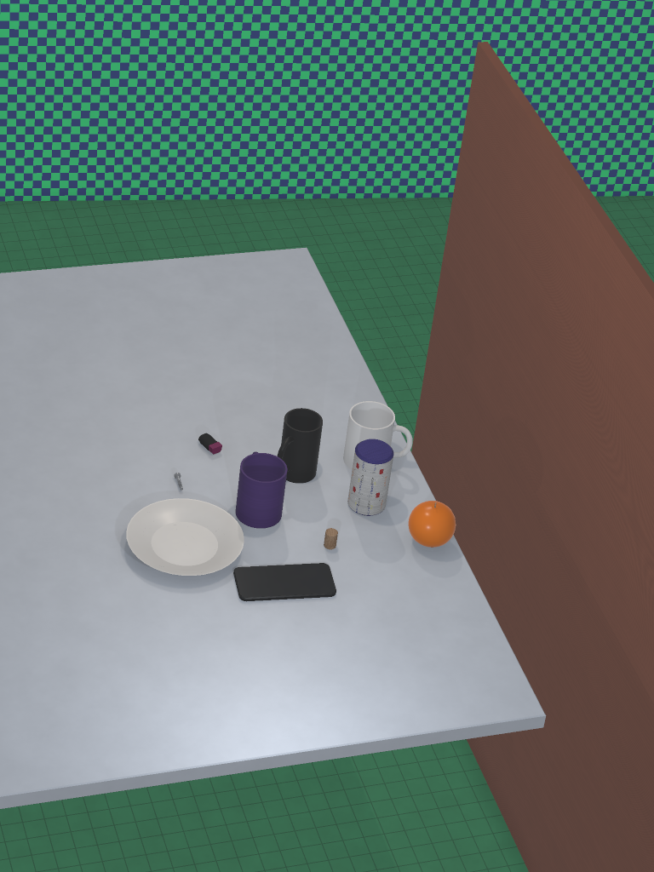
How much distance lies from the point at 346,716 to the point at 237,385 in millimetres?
846

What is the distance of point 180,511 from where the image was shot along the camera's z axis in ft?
13.135

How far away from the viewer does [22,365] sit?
4293 millimetres

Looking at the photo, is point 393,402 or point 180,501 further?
point 393,402

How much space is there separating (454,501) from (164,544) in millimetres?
1103

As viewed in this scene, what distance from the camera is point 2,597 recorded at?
380.9 cm

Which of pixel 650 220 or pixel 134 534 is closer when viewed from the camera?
pixel 134 534

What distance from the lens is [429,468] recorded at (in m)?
5.035

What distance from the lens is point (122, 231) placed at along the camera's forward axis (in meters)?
6.348

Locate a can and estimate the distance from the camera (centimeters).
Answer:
[370, 477], 400.6 centimeters

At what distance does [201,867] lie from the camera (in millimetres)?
4639

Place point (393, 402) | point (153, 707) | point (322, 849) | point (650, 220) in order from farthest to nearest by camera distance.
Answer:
point (650, 220), point (393, 402), point (322, 849), point (153, 707)

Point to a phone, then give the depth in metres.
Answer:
(284, 582), 3.897 metres

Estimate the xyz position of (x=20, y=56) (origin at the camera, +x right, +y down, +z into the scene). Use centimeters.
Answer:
(-79.2, -97.8, 613.6)

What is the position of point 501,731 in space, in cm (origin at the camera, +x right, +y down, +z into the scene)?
(27.2, 46.1, 372.0)

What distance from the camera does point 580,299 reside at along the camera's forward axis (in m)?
4.181

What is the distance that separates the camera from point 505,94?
14.484 ft

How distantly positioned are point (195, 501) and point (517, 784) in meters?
1.099

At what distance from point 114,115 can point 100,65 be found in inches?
6.10
